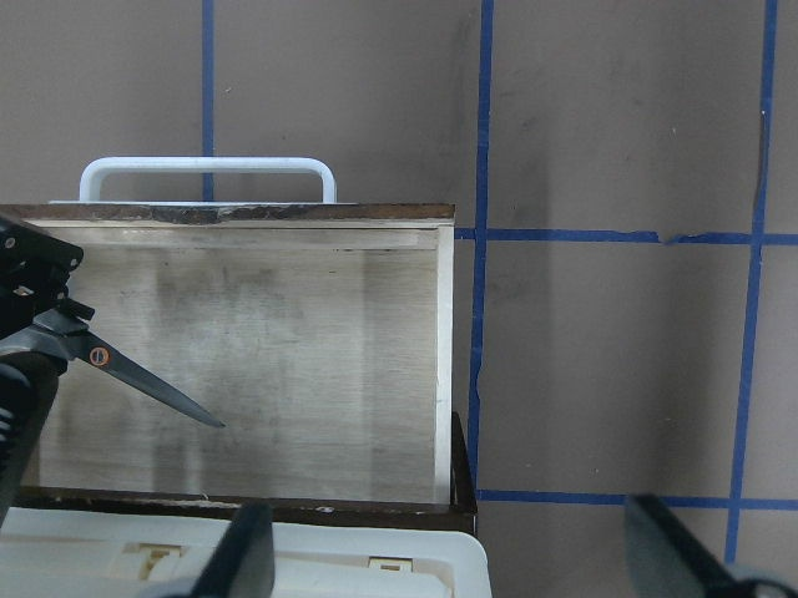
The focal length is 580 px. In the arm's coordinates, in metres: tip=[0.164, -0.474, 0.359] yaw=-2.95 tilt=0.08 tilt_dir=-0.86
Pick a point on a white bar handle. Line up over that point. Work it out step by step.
White bar handle: at (104, 167)
Spot straight below the gripper: (437, 383)
Offset right in the image ≈ -0.212 m
Offset up in the image ≈ 0.141 m
Image right, in the arm's axes = (cos(yaw), sin(yaw)) = (cos(-2.95), sin(-2.95)) = (-0.982, -0.190)
Image up, in the arm's axes = (-sin(yaw), cos(yaw)) = (0.190, -0.982)
Move = offset right · image right + offset up · image up = -0.212 · (-0.982, -0.190) + 0.141 · (0.190, -0.982) = (0.235, -0.098) m
Target = tip + move = (0.164, -0.474) + (0.235, -0.098) = (0.399, -0.572) m
Distance to move = √(0.235² + (-0.098)²) = 0.255 m
Already lined up (within 0.02 m)? 0.255 ≥ 0.02, so no
